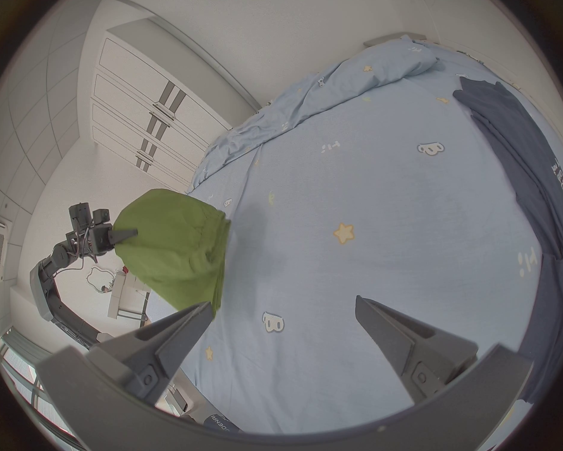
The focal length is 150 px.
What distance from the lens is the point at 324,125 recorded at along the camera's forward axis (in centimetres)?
42.2

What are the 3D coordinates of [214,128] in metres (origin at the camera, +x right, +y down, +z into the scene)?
(-0.575, -0.837, 1.138)

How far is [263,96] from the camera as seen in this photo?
128.1 centimetres

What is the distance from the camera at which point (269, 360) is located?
218 mm

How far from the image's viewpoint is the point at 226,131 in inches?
46.01

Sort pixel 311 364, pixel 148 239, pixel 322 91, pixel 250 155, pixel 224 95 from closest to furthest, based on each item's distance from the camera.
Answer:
pixel 311 364, pixel 148 239, pixel 322 91, pixel 250 155, pixel 224 95

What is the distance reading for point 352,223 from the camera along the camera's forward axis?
0.248 m

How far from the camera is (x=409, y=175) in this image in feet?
0.701

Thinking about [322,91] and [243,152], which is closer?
[322,91]

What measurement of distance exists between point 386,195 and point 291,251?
0.200m

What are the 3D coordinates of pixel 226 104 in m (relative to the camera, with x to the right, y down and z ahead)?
(-0.477, -1.048, 1.092)

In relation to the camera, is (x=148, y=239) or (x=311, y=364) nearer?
(x=311, y=364)

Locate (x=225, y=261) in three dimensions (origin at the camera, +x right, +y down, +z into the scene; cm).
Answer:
(-15.6, 10.0, 41.2)

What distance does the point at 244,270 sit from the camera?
351mm

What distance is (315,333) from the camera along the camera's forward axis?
203 millimetres

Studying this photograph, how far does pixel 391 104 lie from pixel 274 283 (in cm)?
53.3

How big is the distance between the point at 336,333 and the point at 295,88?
2.844 ft

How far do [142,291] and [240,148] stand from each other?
10.814ft

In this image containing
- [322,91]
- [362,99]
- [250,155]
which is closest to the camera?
[362,99]

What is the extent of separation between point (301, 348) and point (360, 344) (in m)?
0.090

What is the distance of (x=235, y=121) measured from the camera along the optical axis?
1.156m

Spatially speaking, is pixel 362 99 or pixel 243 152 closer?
pixel 362 99

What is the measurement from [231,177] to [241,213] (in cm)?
28.3
